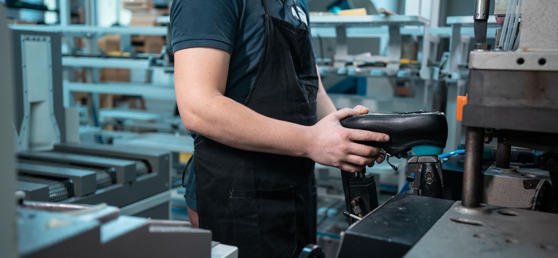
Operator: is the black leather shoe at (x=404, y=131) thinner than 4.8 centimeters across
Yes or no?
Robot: no
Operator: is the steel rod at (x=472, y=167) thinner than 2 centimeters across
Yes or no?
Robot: no
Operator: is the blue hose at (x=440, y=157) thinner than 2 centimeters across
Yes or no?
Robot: yes
